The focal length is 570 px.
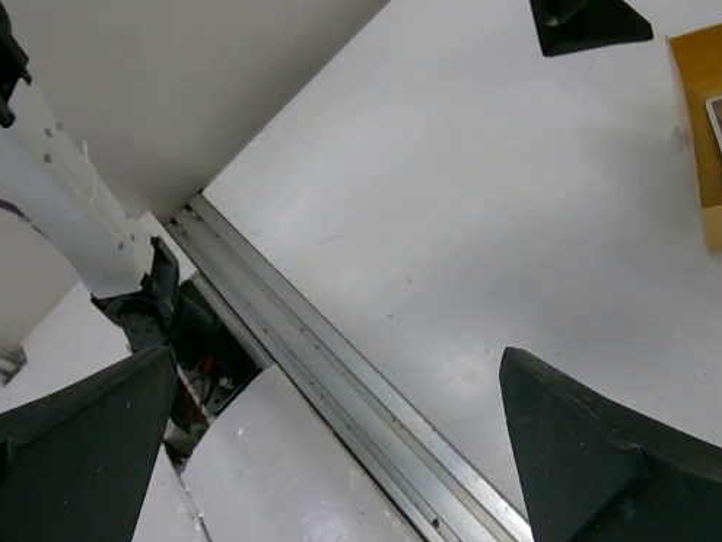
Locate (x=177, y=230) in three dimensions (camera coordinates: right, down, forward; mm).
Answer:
(-261, -57, 813)

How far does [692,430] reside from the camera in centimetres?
37.8

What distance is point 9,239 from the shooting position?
754mm

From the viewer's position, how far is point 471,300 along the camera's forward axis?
1.684 feet

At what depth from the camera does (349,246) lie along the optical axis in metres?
0.623

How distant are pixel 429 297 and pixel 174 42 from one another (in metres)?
0.507

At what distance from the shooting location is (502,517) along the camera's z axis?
40.7cm

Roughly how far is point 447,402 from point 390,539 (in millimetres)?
116

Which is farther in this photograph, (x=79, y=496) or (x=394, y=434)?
(x=394, y=434)

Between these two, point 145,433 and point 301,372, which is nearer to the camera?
point 145,433

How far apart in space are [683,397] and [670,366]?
2.4 cm

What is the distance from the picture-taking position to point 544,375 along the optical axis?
11.9 cm

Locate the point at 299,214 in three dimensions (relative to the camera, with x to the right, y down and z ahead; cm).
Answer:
(-7.4, -6.7, 69.3)

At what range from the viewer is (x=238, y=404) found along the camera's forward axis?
0.570m

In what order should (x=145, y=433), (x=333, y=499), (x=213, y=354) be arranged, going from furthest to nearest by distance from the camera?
1. (x=213, y=354)
2. (x=333, y=499)
3. (x=145, y=433)

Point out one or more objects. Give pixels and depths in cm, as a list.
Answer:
- metal rail (359, 394): 52.2 cm

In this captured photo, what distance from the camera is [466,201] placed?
577 mm

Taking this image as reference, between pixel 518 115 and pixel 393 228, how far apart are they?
0.176 meters
